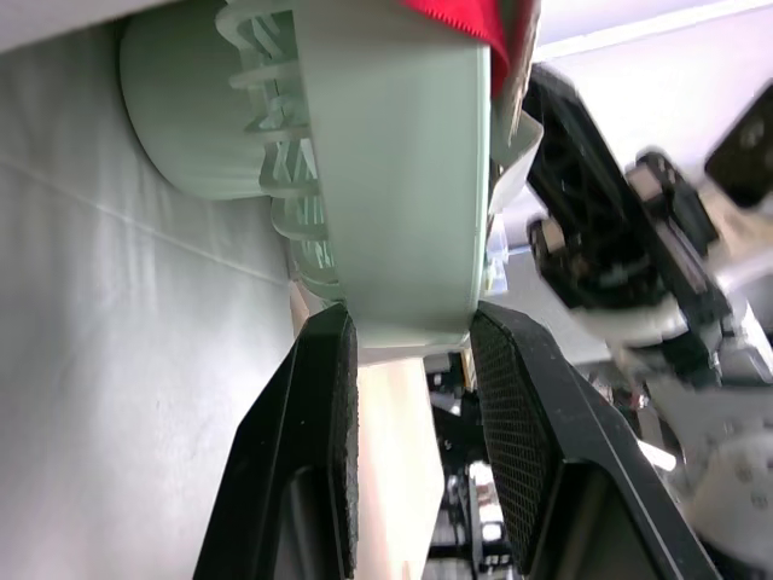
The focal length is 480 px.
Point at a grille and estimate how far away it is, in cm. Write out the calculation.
Position in the image: (522, 450)
Edges: (492, 319), (540, 528)
Span in pixels = sqrt((540 - 492)^2 + (528 - 319)^2) = 214 px
Real span ≈ 3.2 cm
Depth = focal length * real span / span in pixels = 480 * 3.2 / 214 = 7.2 cm
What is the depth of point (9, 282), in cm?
8.3
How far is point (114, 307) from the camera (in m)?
0.105
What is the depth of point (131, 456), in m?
0.103
